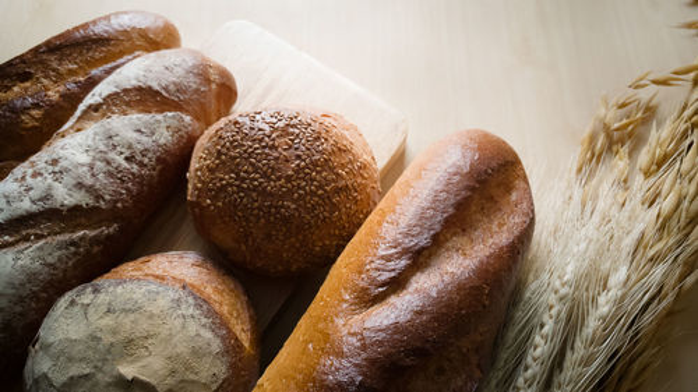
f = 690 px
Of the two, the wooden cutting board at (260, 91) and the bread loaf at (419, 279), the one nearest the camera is the bread loaf.
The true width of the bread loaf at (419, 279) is 8.5 centimeters.
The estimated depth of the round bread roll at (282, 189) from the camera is 36.7 centimeters.
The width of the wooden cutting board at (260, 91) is 14.1 centimeters.
